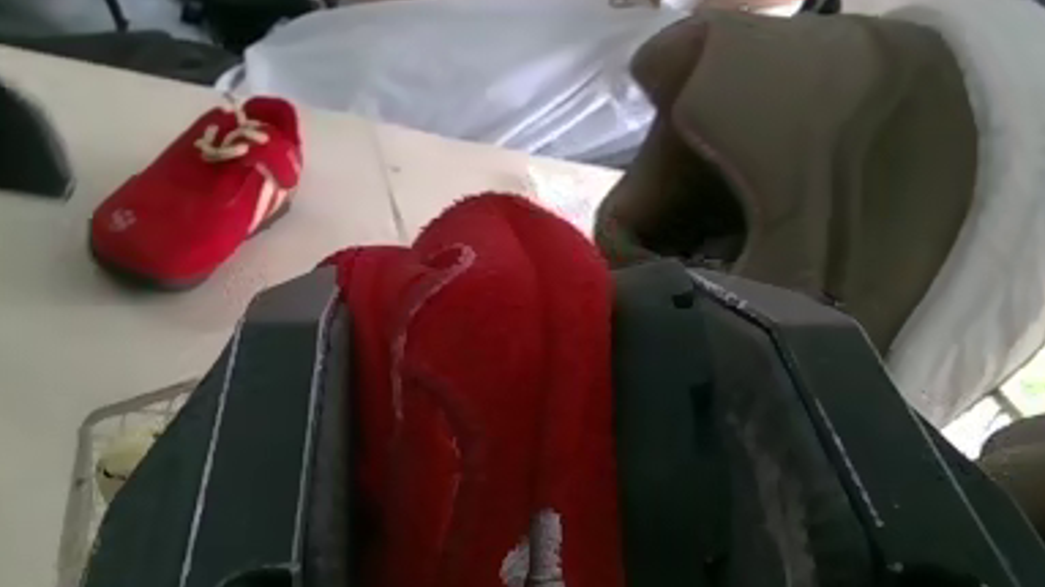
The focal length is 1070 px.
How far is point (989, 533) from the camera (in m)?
0.06
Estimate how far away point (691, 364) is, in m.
0.09
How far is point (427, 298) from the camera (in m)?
0.09
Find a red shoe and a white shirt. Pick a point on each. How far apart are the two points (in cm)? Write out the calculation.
Red shoe: at (219, 181), depth: about 58.4 cm
White shirt: at (517, 58), depth: about 105.7 cm
Gap across the image: about 25.2 cm
Depth gap = 105.7 - 58.4 = 47.3 cm
Distance = sqrt(gap across the image^2 + depth gap^2) = sqrt(25.2^2 + 47.3^2) = 53.6 cm
